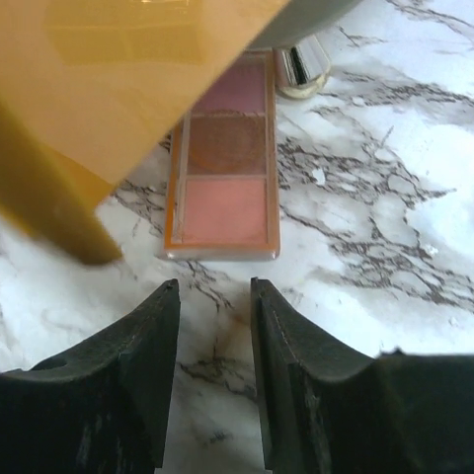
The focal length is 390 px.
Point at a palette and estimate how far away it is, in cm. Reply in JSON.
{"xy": [222, 197], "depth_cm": 16.5}
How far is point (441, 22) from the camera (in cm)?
20.4
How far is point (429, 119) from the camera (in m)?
0.18
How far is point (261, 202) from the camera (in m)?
0.16
